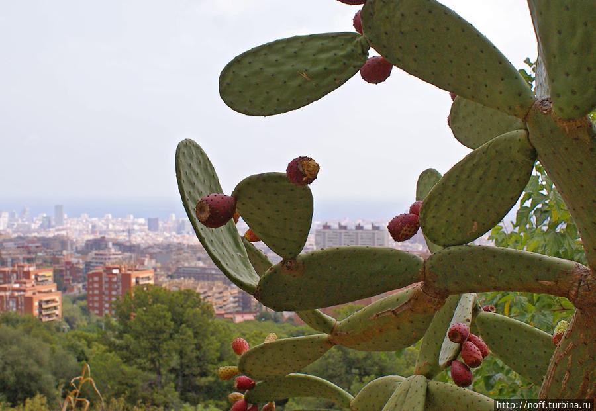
The green cactus pad @ (x=336, y=276) measures 0.10m across.
The red prickly pear fruit @ (x=215, y=210) lies at roughly 1.34m from the camera.
The 3D distance between the green cactus pad @ (x=336, y=276) and the red prickly pear fruit @ (x=215, y=210) comes to 0.25m.
The span of the green cactus pad @ (x=336, y=276) along its longest direction is 0.30m.
